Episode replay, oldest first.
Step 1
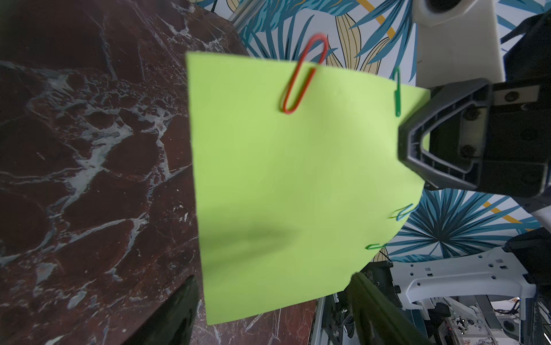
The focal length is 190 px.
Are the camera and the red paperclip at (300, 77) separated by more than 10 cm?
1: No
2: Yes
1
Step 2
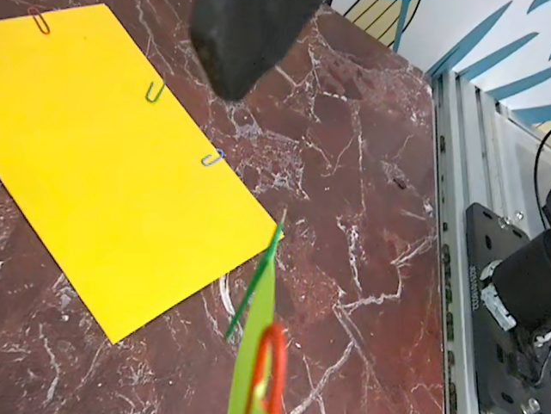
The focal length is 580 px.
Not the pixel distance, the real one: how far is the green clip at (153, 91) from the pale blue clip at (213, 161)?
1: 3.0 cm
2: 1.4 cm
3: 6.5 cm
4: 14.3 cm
3
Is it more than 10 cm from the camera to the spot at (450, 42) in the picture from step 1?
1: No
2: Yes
2
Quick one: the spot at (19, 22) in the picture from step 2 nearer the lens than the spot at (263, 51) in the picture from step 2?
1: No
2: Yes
1
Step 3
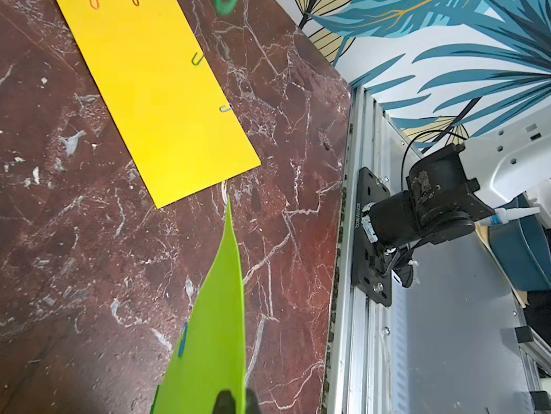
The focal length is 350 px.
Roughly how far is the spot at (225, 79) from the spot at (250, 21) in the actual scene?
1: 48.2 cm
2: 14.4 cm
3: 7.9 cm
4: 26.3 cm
2
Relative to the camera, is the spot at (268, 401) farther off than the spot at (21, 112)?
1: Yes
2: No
1
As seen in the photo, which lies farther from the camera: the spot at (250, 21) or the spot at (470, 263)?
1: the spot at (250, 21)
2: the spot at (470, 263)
2
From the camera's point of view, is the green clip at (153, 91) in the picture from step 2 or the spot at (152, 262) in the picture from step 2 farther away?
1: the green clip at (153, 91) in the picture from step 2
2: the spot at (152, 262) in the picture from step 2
1
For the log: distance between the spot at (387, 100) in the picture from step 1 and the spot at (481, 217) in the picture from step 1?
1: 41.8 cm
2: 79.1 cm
2
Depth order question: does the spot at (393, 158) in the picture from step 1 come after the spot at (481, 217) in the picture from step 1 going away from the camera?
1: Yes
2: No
2
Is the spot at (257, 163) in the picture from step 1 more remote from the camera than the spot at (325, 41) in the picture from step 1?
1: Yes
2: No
2
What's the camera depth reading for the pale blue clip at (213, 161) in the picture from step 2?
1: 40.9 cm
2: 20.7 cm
1
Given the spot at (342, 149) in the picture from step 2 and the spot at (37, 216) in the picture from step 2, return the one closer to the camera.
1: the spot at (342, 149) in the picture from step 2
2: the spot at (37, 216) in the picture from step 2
2
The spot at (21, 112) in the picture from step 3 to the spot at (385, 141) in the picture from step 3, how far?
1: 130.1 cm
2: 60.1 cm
2
